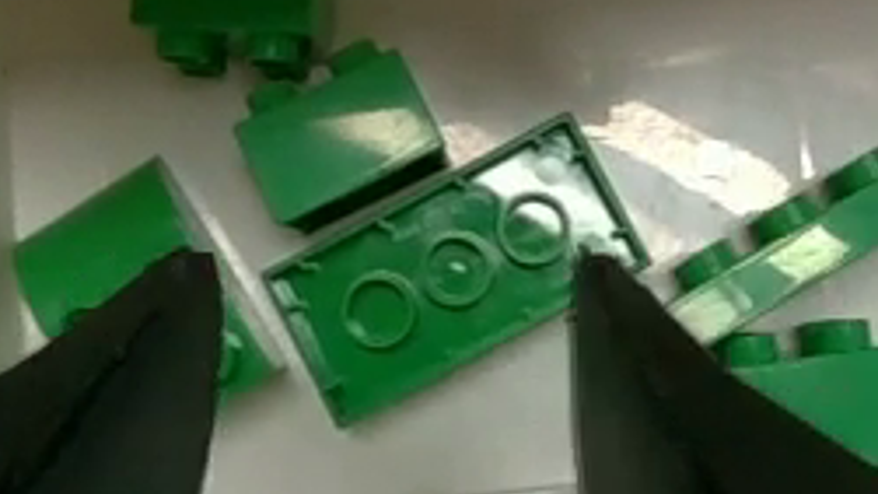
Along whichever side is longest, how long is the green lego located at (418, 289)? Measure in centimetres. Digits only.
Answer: 6.4
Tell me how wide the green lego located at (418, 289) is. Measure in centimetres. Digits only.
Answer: 3.1
